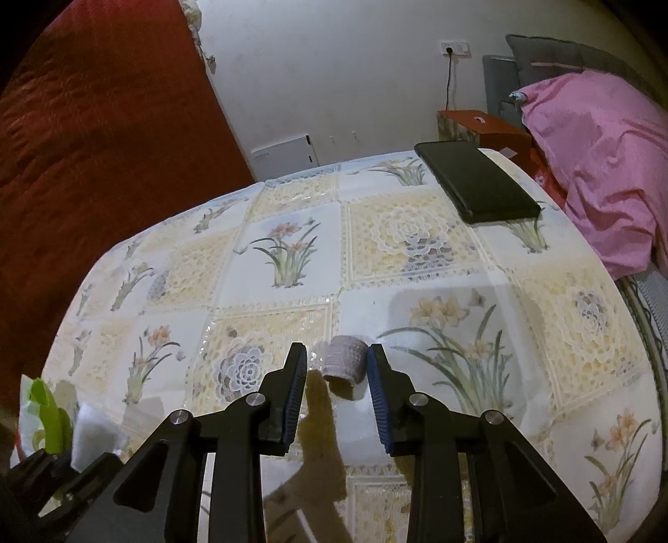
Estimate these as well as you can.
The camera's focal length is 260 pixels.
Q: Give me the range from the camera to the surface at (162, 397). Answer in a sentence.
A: The camera is separated from the surface at (162, 397) by 5.5 inches.
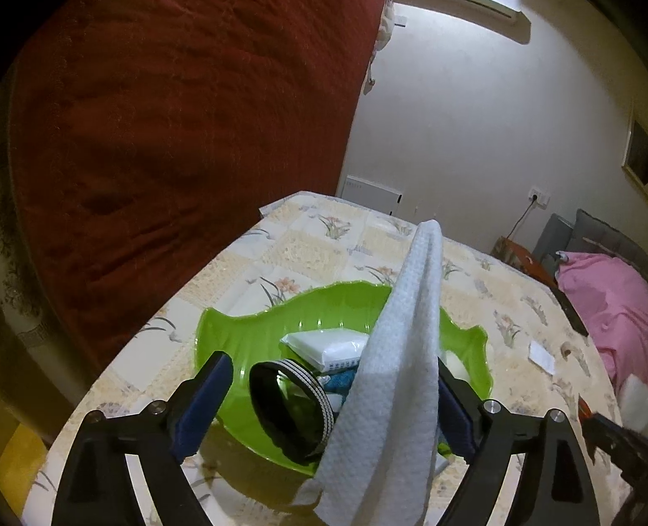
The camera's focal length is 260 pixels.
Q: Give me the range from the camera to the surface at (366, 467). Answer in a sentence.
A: The camera is separated from the surface at (366, 467) by 2.9 inches.
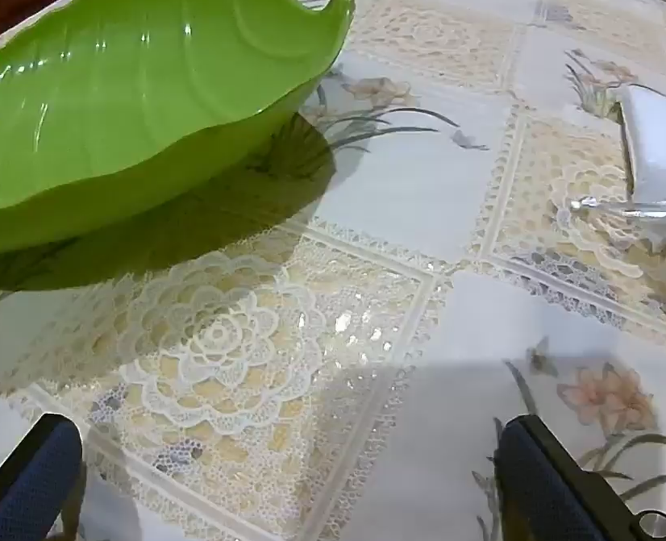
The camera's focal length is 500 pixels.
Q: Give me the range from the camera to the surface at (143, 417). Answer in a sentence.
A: The camera is separated from the surface at (143, 417) by 4.6 inches.
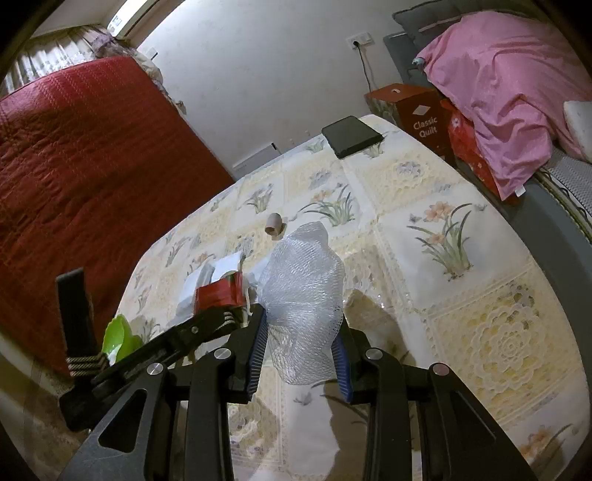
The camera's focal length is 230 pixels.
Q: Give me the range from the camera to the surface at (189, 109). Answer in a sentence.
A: The camera is separated from the surface at (189, 109) by 54.2 inches.
